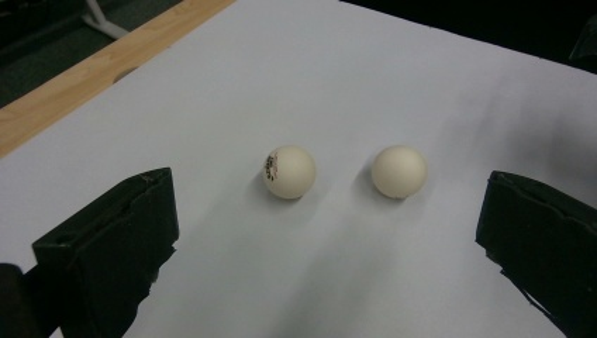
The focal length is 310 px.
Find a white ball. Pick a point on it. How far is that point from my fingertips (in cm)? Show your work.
Where the fingertips would meet: at (324, 189), depth ≈ 11.4 cm
White ball: at (289, 166), depth ≈ 21.4 cm
Forward = object depth - fingertip depth = 21.4 - 11.4 = 10.0 cm
Right of the fingertips ≈ -1.6 cm
Down from the fingertips ≈ -0.9 cm
Straight-line distance = √(forward² + right² + down²) = √(10.0² + (-1.6)² + (-0.9)²) = 10.2 cm
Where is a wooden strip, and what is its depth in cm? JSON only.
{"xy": [58, 96], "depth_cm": 34.0}
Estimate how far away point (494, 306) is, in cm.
19.5
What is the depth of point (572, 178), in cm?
25.0
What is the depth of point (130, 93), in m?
0.312
